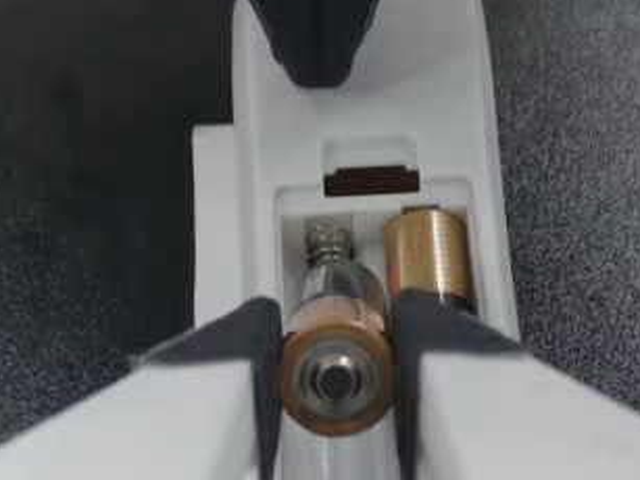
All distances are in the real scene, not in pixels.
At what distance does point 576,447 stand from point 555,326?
0.506ft

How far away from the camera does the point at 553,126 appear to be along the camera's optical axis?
0.25 metres

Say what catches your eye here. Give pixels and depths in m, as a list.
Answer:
- battery (336, 378): 0.123 m

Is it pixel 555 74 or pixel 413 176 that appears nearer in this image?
pixel 413 176

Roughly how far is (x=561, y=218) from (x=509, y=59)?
37mm

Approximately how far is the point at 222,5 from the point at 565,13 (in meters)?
0.07

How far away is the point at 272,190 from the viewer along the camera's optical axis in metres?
0.22

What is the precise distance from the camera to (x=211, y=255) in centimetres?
23.9

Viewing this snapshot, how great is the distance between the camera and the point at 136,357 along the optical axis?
0.23m

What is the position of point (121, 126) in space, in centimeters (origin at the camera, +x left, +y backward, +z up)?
(3.8, -25.7, 2.2)

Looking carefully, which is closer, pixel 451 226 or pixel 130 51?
pixel 451 226

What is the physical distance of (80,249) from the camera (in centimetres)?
24.2

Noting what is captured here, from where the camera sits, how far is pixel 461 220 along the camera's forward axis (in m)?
0.22

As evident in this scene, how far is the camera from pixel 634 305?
0.23 metres

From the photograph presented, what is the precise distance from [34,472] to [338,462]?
11.6 cm

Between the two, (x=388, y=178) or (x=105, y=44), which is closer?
(x=388, y=178)

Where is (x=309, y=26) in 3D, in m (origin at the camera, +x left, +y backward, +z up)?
(0.002, -0.197, 0.031)

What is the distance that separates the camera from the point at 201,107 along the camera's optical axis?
259 millimetres
